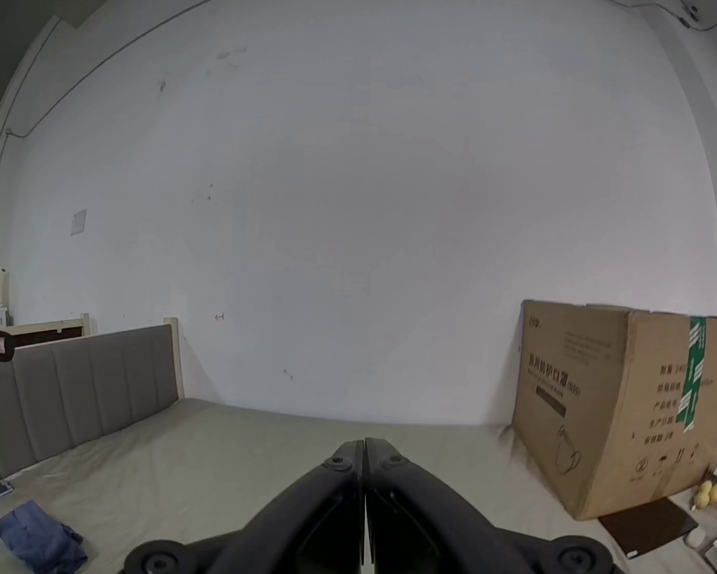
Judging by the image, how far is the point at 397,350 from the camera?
108.2 centimetres

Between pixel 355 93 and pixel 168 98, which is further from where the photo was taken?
pixel 168 98

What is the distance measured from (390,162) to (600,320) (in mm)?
911

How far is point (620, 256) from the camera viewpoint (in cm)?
92.0

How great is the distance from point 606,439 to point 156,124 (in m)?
2.313

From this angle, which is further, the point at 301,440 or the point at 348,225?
the point at 348,225

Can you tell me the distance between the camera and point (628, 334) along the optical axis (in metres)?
0.406

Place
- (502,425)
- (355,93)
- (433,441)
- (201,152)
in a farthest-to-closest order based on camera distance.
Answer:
1. (201,152)
2. (355,93)
3. (502,425)
4. (433,441)

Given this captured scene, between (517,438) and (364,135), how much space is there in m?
1.308

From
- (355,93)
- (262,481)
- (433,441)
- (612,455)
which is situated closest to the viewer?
(612,455)

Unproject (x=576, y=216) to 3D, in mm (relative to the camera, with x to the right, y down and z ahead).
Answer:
(879, -309, 964)

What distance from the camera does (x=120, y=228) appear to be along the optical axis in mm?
1330

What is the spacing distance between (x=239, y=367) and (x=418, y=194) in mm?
1028

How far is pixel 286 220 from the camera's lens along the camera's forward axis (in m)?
1.160

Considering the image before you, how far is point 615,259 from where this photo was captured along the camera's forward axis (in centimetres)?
92.6

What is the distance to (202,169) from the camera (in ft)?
4.061

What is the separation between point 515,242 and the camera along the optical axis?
1015 mm

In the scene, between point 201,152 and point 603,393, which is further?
point 201,152

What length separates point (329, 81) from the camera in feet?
3.760

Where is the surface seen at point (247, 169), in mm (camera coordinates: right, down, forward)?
(-493, -529, 1196)

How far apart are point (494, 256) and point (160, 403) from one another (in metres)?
1.529

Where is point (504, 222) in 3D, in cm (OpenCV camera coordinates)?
(55.4, -25.5, 102.2)

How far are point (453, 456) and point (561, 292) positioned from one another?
0.747 meters
